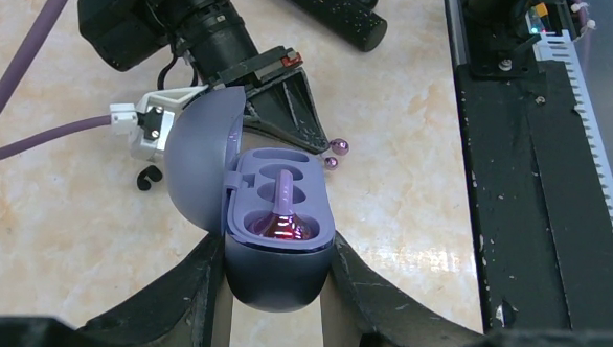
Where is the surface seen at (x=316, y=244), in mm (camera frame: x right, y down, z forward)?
(2, 16, 104)

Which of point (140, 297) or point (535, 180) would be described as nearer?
point (140, 297)

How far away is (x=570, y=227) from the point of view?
41.6 centimetres

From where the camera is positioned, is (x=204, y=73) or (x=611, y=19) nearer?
(x=204, y=73)

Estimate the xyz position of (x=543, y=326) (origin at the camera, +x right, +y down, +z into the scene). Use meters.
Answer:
(0.192, 0.125, 0.377)

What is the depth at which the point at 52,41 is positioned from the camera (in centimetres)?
54.2

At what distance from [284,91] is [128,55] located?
0.14m

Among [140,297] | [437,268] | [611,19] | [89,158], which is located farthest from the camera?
[611,19]

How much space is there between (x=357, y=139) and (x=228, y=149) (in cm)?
35.9

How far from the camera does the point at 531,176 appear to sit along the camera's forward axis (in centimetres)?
44.6

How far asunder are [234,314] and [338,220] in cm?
12.7

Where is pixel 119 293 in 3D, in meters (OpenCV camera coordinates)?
(-0.167, 0.107, 0.389)

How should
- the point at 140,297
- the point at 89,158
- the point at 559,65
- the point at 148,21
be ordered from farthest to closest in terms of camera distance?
1. the point at 559,65
2. the point at 89,158
3. the point at 148,21
4. the point at 140,297

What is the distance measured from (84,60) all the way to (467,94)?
441 mm

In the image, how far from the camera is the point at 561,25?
0.55 metres

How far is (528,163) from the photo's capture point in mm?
452

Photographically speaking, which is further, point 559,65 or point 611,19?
point 611,19

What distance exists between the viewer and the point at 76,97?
1.632 ft

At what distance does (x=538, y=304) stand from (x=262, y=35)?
15.84 inches

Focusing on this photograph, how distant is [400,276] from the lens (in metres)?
0.40

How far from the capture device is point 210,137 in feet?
0.39

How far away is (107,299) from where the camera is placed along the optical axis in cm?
38.6

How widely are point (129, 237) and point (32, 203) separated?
0.368 feet
